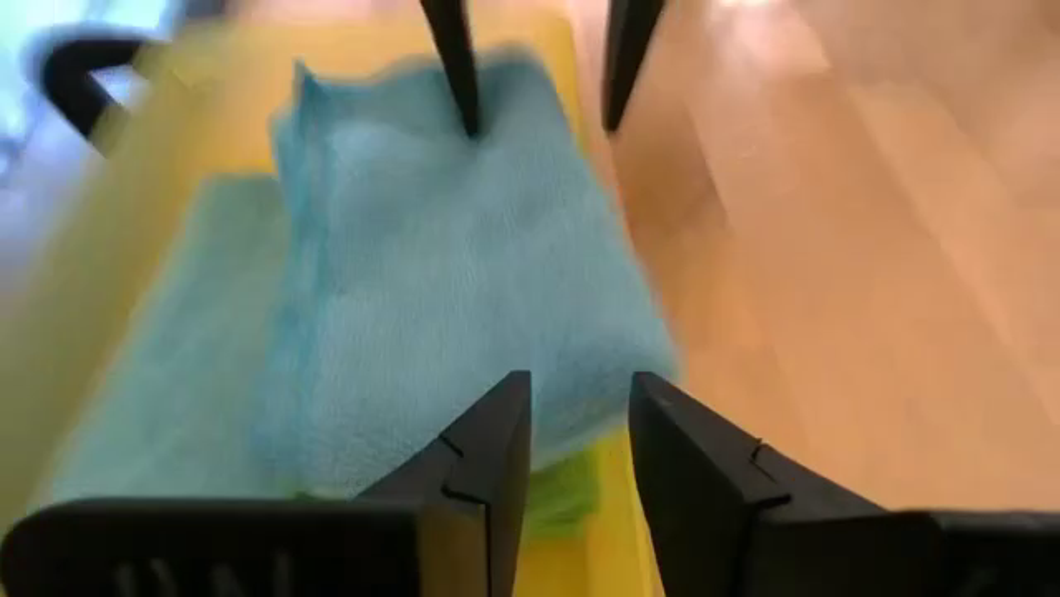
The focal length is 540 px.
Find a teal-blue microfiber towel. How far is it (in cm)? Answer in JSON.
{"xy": [461, 281], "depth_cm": 15.0}
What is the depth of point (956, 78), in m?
0.309
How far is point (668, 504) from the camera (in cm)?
8.2
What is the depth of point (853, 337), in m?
0.223
